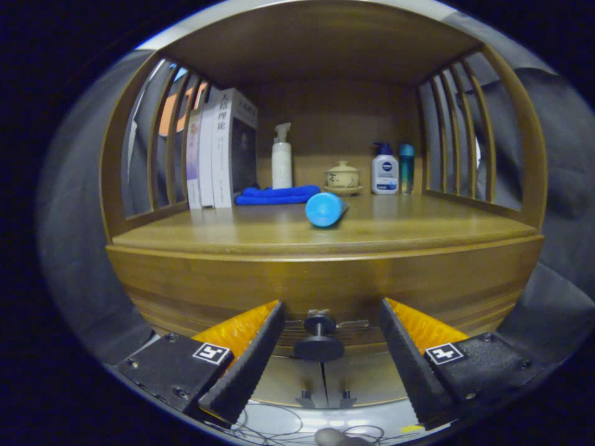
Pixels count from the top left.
Query: What's the camera's distance to the wooden cabinet seen at <328, 272>?
Result: Approximately 5.0 in
Query: whats closer to the camera the white pump bottle seen at <282, 158> or the folded blue cloth seen at <276, 195>
Result: The folded blue cloth
Query: What is the depth value of the lidded ceramic cup seen at <342, 176>?
Result: Approximately 15.0 in
Query: For this image, determine the depth of point <502, 198>.
Result: Approximately 6.6 in
Query: I want the one farther from the camera, the dark round knob seen at <319, 341> or the blue cylinder seen at <325, 209>.
Result: The blue cylinder
Query: How much distance separates the camera from the slim teal bottle seen at <406, 167>?
Result: Approximately 16.1 in
